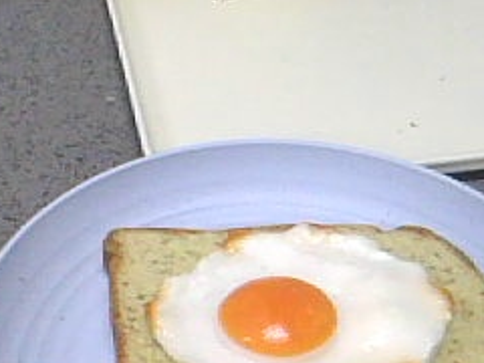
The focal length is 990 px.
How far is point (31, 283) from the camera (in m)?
0.379
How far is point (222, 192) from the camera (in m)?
0.419
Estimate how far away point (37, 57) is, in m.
0.528
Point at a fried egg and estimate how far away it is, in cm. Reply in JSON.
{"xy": [299, 317], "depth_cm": 34.0}
